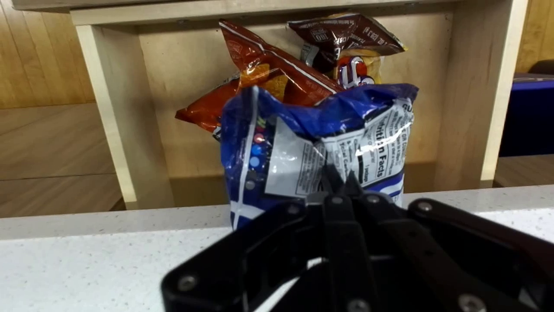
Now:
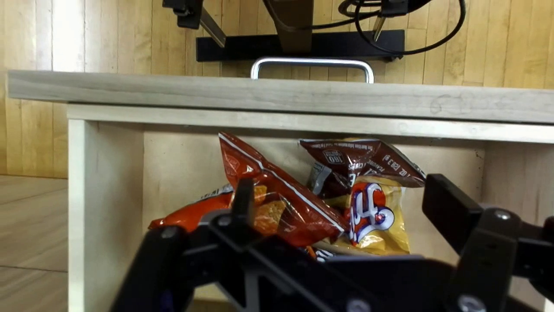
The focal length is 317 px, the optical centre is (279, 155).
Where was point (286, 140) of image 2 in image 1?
[274, 26]
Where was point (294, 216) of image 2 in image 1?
[295, 87]
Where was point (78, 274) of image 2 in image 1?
[121, 161]
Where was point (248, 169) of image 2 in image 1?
[250, 51]
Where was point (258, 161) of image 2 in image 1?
[258, 44]
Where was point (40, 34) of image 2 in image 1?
out of view
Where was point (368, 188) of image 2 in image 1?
[352, 61]
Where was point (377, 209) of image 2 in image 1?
[360, 78]
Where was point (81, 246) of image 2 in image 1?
[116, 140]
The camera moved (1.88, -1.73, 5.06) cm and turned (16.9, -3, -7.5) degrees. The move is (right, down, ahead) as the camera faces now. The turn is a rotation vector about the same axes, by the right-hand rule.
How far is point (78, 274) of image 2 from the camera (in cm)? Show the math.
Match in image 1: (121, 161)
Lens distortion: small
Without the rotation = (121, 161) rotated by (-16.9, 3, 7.5) degrees = (130, 236)
Parallax in x = 130 - 78 = 52 px
Pixels from centre = 130 - 279 = -149 px
Depth = (focal length * move right - pixels from centre * move ahead) / parallax = (317 * 1.88 - (-149) * 5.06) / 52 = (595.96 - (-753.94)) / 52 = 1349.9 / 52 = 26.0 cm
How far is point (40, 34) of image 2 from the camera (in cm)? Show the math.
Match in image 1: out of view, so can't triangulate
Depth by eye: about 101.7 cm
